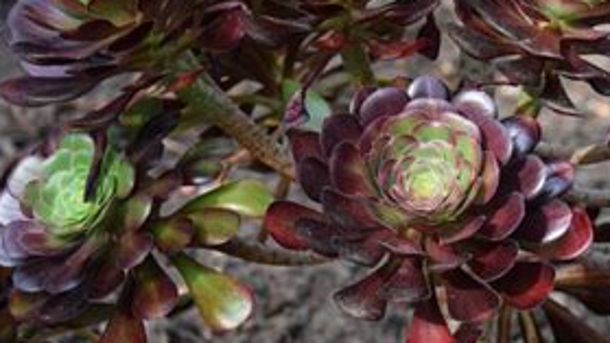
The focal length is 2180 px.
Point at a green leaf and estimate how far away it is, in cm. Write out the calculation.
Pixel: (235, 199)
Endpoints: (184, 206), (272, 195)
Apparent size = √((272 − 184)² + (206 − 195)²) = 89 px
Actual size ≈ 3.8 cm
Depth = focal length × actual size ÷ apparent size = 2180 × 3.8 ÷ 89 = 93.1 cm
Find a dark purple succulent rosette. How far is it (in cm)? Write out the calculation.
Pixel: (431, 213)
Endpoints: (296, 151), (576, 256)
Apparent size = √((576 − 296)² + (256 − 151)²) = 299 px
Actual size ≈ 11.6 cm
Depth = focal length × actual size ÷ apparent size = 2180 × 11.6 ÷ 299 = 84.6 cm
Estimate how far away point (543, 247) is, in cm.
85.5
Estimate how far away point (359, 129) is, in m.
0.862
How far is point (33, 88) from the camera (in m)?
0.883
